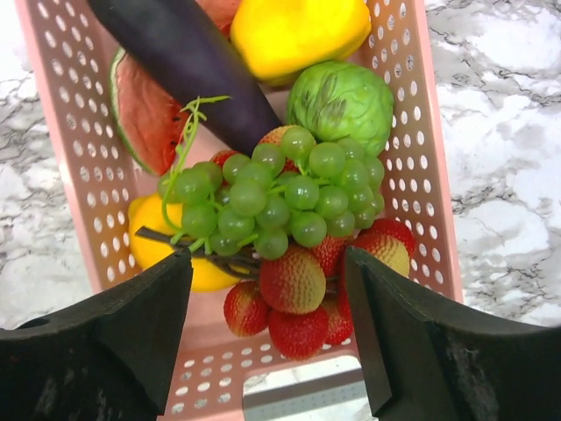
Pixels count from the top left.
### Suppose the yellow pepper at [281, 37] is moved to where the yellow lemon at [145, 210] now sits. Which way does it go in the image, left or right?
left

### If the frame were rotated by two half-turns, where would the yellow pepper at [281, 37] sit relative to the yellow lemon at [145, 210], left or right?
right

